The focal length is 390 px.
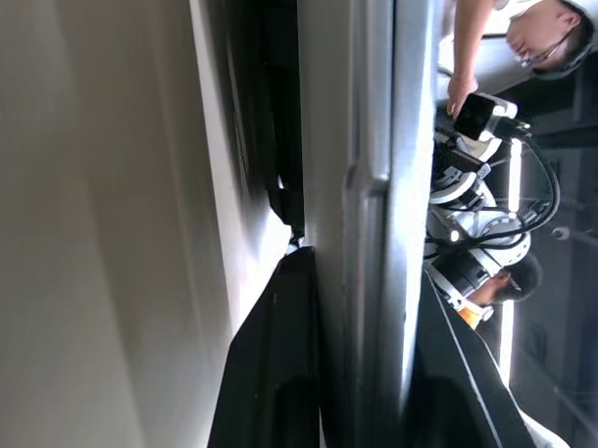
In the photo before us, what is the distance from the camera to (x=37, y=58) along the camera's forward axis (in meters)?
0.070

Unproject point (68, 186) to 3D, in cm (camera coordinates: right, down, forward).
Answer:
(-4.6, -0.8, 7.8)

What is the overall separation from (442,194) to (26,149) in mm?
341

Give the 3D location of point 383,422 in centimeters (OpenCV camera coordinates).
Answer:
(1.4, 3.1, 6.1)

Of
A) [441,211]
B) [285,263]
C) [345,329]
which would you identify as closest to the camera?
[345,329]

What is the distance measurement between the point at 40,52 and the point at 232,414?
0.071 m

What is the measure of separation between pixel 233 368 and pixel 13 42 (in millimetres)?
66

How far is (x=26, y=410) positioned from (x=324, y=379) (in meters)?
0.055

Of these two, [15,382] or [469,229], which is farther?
[469,229]

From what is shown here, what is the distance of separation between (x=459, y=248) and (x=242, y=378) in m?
0.390

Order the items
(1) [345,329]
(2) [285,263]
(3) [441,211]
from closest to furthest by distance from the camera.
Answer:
(1) [345,329]
(2) [285,263]
(3) [441,211]

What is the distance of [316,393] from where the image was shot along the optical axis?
0.201 ft

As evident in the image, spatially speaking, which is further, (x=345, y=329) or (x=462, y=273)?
(x=462, y=273)

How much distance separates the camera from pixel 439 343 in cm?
6.4

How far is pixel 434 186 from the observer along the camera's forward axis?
0.359 metres

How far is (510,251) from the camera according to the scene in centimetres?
40.0

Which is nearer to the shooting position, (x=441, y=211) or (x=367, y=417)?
(x=367, y=417)

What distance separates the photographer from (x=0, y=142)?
6.3 cm

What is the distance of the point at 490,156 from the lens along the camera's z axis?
13.78 inches

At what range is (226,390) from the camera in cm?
6.3

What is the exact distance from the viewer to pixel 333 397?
6.6 cm

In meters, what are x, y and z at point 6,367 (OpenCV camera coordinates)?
(-0.050, 0.024, 0.067)
